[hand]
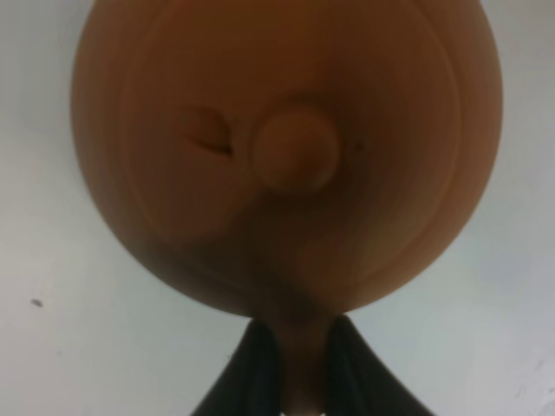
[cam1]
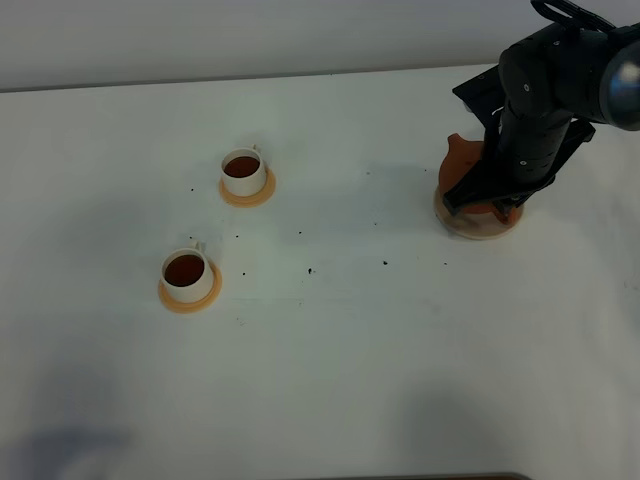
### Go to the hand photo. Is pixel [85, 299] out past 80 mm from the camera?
yes

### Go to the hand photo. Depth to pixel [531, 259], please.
193 mm

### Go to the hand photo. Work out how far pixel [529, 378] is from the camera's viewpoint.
206 mm

